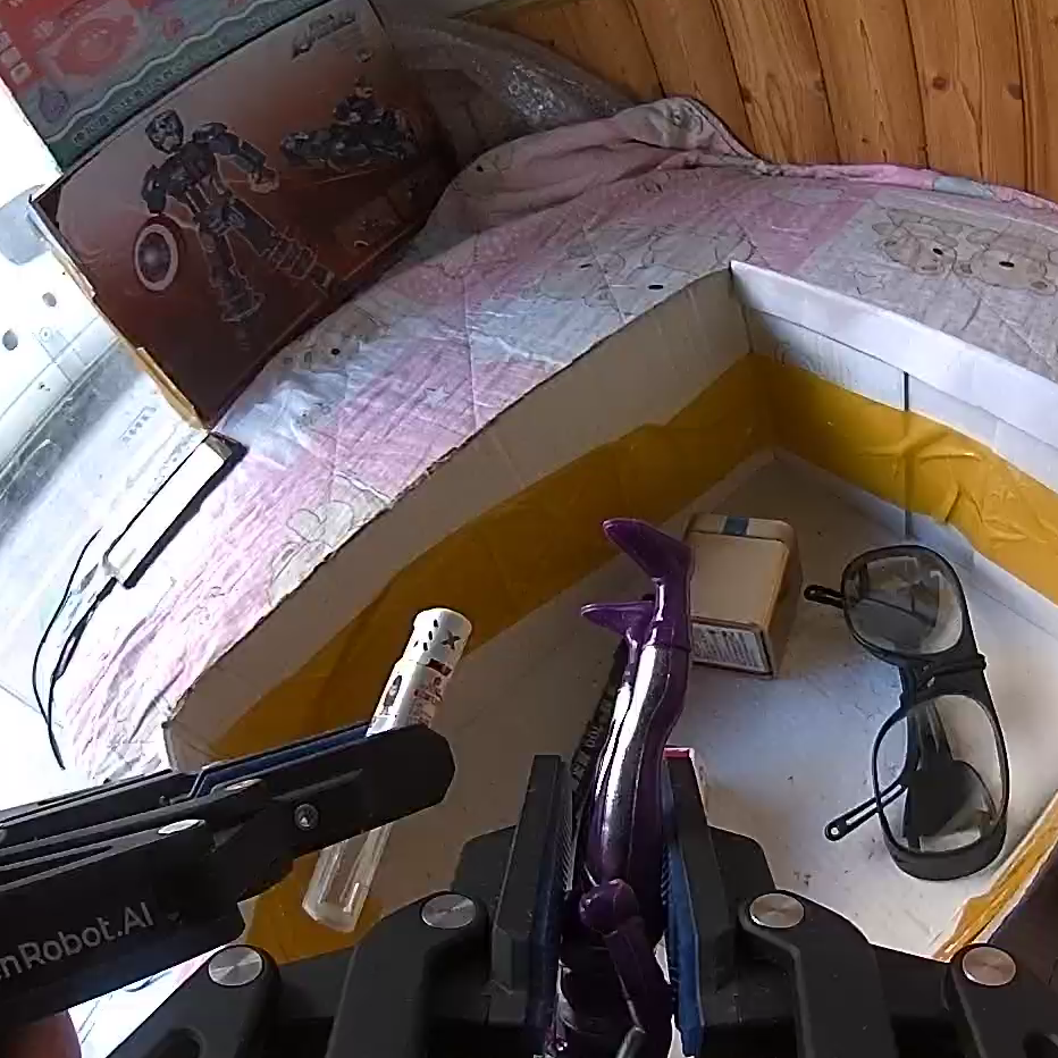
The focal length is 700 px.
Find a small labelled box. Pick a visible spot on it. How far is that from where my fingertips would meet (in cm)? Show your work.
Where the fingertips would meet: pixel (613, 788), depth ≈ 12.9 cm
Small labelled box: pixel (744, 577), depth ≈ 27.2 cm
Forward = object depth - fingertip depth = 27.2 - 12.9 = 14.3 cm
Right of the fingertips ≈ 5.3 cm
Down from the fingertips ≈ -4.4 cm
Total distance = sqrt(forward^2 + right^2 + down^2) = sqrt(14.3^2 + 5.3^2 + (-4.4)^2) = 15.9 cm
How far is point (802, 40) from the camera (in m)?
0.450
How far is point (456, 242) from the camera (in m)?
0.668
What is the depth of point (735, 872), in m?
0.089
